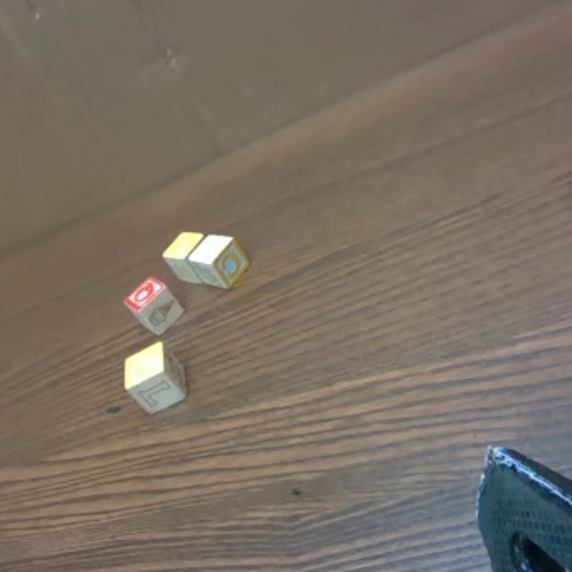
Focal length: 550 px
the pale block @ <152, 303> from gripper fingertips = 33 cm.
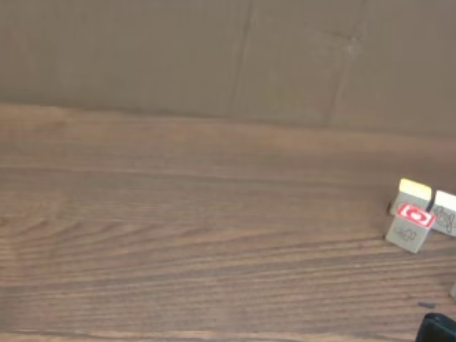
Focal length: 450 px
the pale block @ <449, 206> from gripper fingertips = 44 cm.
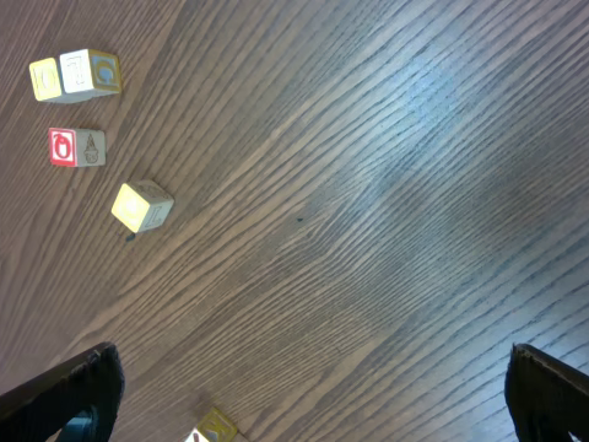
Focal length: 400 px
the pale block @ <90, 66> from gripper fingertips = 31 cm.
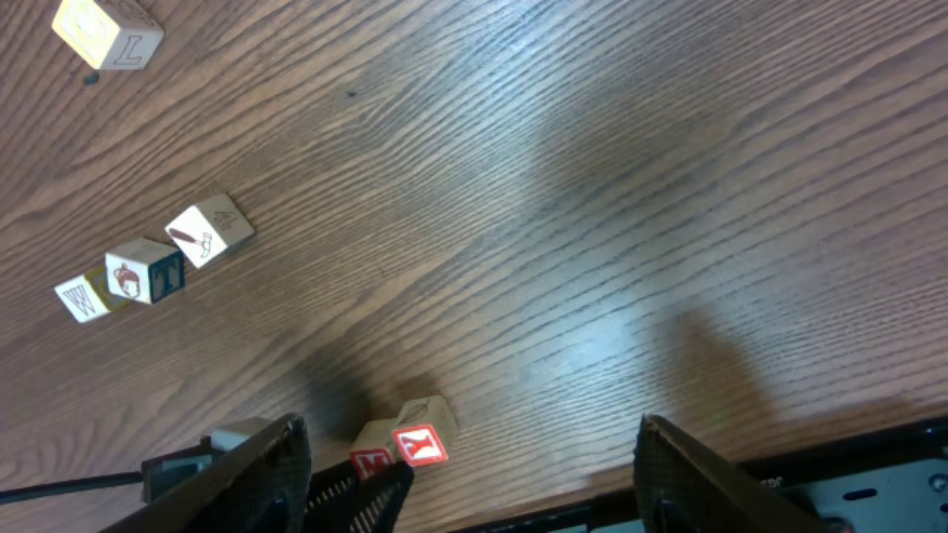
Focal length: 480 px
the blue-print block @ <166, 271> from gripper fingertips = 30 cm.
